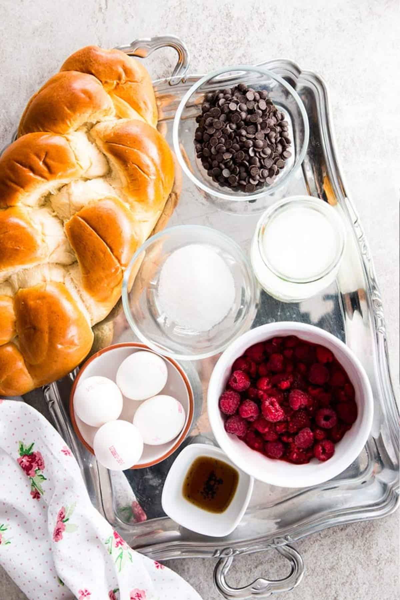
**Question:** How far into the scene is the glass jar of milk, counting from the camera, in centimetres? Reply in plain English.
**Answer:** About 77.3 centimeters from the camera.

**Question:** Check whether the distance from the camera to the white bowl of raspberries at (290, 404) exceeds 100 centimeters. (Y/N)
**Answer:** N

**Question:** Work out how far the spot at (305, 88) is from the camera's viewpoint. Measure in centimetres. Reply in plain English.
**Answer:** Roughly 83.2 centimeters from the viewpoint.

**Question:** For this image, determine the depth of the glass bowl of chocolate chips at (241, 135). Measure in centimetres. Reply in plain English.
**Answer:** Maybe 78.6 centimeters.

